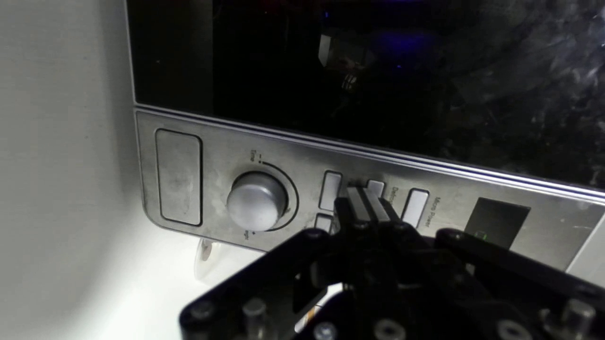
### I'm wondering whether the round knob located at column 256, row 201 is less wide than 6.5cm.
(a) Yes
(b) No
a

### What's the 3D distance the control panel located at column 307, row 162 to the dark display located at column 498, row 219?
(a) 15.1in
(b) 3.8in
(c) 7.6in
b

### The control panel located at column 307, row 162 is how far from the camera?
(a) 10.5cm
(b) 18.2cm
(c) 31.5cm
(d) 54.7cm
b

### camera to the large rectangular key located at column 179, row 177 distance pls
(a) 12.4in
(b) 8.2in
b

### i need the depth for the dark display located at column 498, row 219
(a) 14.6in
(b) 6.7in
b

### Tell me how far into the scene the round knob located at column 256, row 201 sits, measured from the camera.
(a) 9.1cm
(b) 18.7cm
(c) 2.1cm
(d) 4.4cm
b

